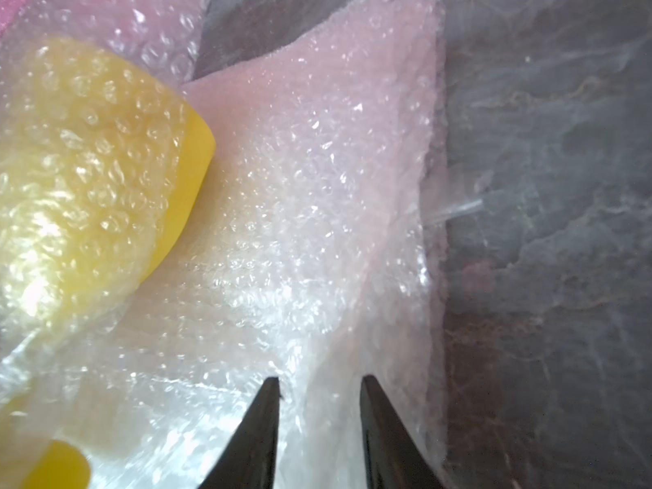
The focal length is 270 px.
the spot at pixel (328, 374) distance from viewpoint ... 5 inches
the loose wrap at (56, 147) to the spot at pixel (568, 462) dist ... 8 inches
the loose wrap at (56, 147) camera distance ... 4 inches
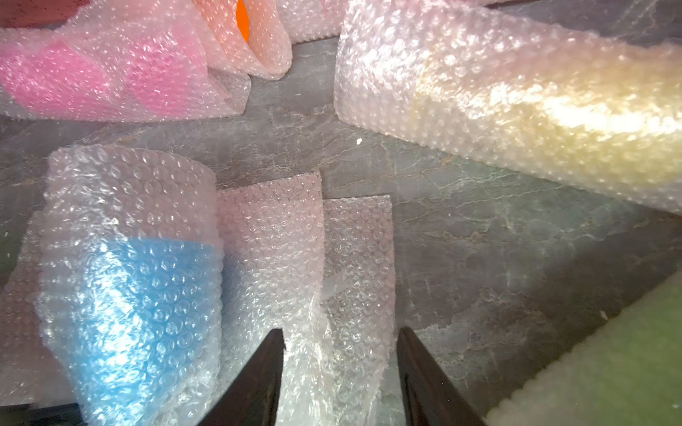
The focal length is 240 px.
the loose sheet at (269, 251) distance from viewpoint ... 9 inches
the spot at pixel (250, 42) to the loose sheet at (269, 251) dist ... 8 inches
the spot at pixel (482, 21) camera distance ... 6 inches
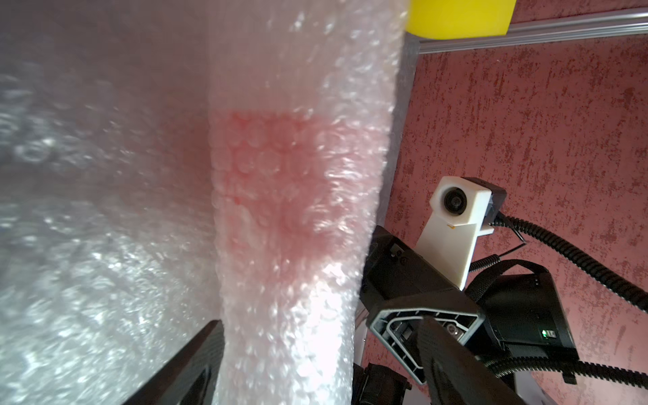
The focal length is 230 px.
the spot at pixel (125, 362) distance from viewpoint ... 5 inches
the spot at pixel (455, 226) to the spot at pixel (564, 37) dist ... 27 inches
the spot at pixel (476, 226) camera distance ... 7 inches
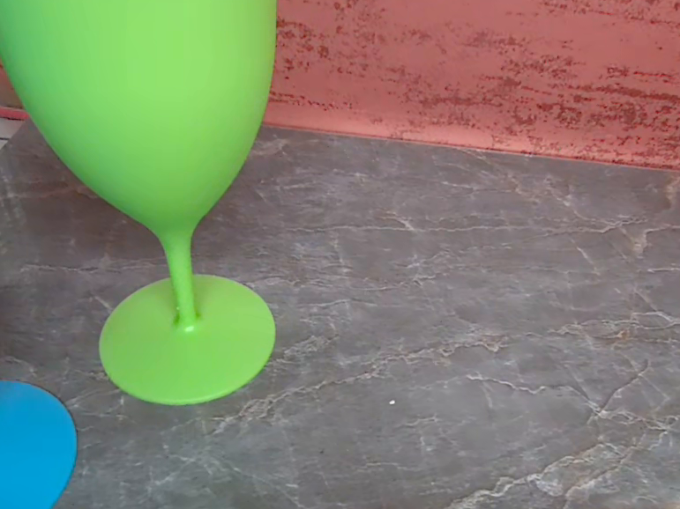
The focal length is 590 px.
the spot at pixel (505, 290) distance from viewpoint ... 12 inches
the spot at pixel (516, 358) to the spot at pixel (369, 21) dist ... 9 inches
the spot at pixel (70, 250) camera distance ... 12 inches
